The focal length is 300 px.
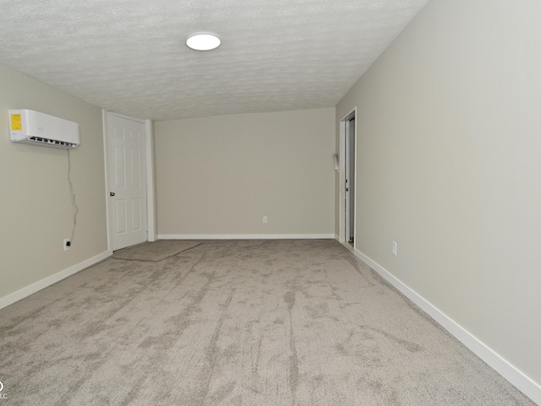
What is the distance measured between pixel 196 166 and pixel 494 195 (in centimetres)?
471

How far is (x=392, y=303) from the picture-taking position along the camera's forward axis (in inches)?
96.0

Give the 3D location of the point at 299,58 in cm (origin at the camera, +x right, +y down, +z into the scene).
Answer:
(28, -140, 291)

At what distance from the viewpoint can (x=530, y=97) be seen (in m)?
1.34

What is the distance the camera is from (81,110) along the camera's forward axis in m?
3.80

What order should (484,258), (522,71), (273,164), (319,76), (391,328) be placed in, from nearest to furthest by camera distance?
(522,71), (484,258), (391,328), (319,76), (273,164)

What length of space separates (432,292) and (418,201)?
2.24 ft

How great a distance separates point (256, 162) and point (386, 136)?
2.83 meters

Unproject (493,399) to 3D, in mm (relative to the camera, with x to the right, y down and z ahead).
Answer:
(1001, 881, 1351)

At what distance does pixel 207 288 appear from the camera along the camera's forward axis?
291 centimetres

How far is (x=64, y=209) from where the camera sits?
3444 millimetres

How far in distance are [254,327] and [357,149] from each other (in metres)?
2.68

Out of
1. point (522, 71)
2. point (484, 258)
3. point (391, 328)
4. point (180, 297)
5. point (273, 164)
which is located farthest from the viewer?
point (273, 164)

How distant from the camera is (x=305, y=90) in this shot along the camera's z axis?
13.3ft

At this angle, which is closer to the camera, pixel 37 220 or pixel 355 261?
pixel 37 220

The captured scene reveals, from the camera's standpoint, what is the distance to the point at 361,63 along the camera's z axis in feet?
10.3

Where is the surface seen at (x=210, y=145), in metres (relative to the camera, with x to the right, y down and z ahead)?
(-1.08, -1.03, 5.46)

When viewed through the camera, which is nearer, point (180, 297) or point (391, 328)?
point (391, 328)

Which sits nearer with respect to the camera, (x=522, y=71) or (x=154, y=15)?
(x=522, y=71)

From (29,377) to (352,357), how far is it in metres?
1.73

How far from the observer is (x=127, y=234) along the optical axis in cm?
495

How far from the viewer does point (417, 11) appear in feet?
7.30

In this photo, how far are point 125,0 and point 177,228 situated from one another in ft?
13.6
